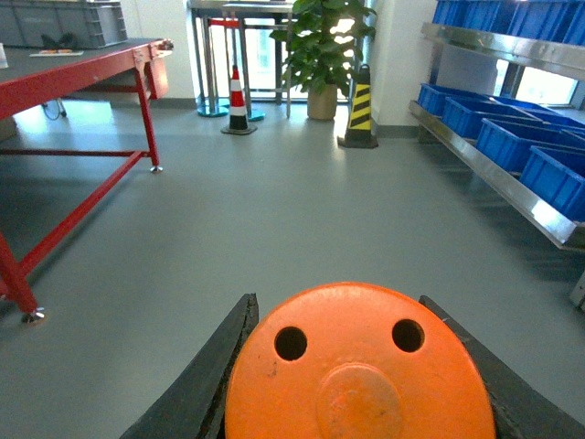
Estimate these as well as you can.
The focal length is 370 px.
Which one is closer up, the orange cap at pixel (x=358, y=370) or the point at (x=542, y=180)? The orange cap at pixel (x=358, y=370).
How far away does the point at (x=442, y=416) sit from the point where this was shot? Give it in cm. 6.1 centimetres.
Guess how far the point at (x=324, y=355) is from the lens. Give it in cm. 6.5 centimetres.
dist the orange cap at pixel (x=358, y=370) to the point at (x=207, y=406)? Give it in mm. 27 millimetres.
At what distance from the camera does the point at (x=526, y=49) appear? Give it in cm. 175.2 centimetres.
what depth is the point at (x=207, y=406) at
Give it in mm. 63 millimetres.
